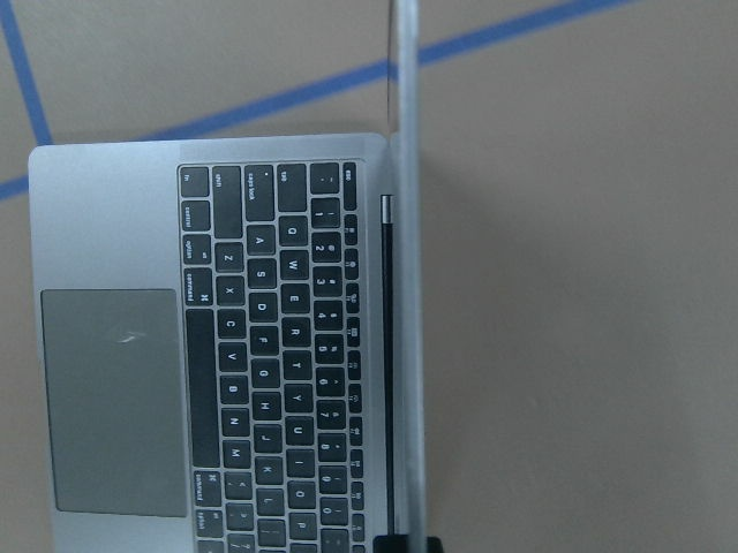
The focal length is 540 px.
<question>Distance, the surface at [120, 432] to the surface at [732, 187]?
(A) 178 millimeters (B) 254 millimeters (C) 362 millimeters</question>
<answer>C</answer>
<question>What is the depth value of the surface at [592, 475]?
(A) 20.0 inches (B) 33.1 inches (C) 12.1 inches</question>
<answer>C</answer>
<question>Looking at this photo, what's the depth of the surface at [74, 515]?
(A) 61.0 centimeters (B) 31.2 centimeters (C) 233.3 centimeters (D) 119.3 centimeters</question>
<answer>B</answer>
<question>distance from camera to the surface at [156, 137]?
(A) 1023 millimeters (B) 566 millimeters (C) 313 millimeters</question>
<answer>C</answer>
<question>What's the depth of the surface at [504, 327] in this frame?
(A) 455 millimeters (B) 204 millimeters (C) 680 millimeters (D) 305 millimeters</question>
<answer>D</answer>
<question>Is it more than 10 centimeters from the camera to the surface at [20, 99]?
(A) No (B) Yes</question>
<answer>B</answer>
